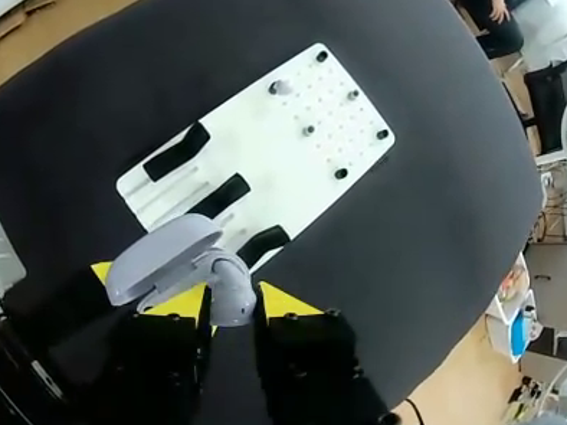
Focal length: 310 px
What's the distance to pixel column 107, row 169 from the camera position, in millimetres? 273 mm
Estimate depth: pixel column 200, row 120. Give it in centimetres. 29.6 cm
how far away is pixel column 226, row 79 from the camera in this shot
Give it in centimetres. 31.1 cm
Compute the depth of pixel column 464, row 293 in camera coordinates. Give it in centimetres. 41.1 cm
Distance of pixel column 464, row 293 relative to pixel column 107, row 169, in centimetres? 51.9 cm
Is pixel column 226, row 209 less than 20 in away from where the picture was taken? Yep
